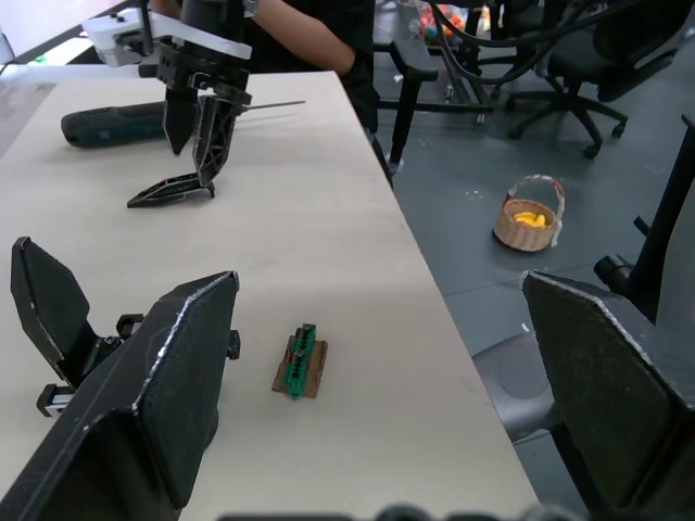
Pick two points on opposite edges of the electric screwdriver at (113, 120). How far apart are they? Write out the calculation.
True size ≈ 3.8 cm
Edge pixels: (112, 107), (116, 144)
Size in the image = √((116 - 112)² + (144 - 107)²) = 37 px
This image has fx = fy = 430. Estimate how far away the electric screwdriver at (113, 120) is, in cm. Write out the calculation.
Depth = focal length × true size / size in the image = 430 × 3.8 / 37 = 44.2 cm
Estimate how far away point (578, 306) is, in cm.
7.8
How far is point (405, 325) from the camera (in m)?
0.297
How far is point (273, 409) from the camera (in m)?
0.250
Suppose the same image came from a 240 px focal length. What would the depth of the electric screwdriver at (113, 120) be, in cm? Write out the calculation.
Depth = focal length × true size / size in the image = 240 × 3.8 / 37 = 24.6 cm
